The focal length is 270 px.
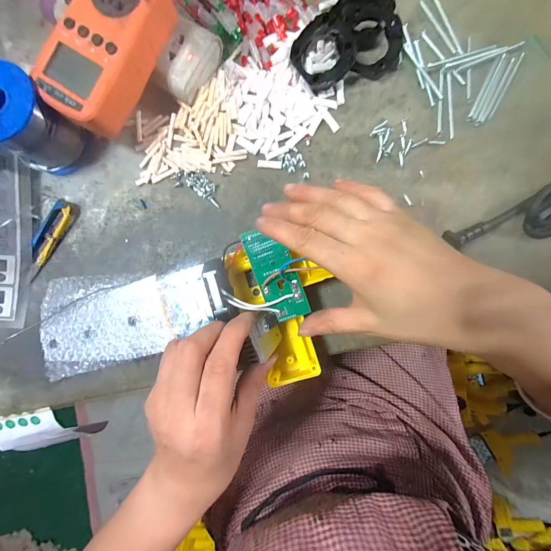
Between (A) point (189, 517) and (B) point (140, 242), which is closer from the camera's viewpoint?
(A) point (189, 517)

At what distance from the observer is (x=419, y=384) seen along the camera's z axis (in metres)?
0.397

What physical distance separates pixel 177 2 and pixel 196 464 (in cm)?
37.7

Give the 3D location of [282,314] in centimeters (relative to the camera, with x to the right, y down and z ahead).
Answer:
(0.6, 3.2, 21.8)

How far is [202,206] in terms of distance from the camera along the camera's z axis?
0.256 metres

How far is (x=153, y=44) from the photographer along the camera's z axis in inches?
8.71

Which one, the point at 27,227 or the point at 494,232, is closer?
the point at 494,232

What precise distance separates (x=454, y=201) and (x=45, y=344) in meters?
0.393

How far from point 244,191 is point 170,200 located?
0.240ft

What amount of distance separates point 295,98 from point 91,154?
208 mm

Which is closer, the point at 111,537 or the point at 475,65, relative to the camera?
the point at 111,537

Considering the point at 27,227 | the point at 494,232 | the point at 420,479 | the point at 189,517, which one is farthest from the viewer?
the point at 420,479

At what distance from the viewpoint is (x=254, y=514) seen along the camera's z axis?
1.018 feet

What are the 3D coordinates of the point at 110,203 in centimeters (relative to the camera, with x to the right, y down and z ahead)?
(-16.4, -7.2, 26.4)

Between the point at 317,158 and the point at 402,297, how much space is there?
0.161 m

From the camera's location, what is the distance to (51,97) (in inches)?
8.32

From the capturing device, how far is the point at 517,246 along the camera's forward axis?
0.762 ft

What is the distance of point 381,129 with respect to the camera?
243 mm

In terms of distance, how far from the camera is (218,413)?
0.160m

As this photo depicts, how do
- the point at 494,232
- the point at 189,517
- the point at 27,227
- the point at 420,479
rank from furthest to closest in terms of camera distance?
the point at 420,479
the point at 27,227
the point at 494,232
the point at 189,517

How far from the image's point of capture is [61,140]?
0.806ft

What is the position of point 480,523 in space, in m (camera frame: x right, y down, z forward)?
(0.242, 0.292, 0.314)

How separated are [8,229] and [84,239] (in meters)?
0.062
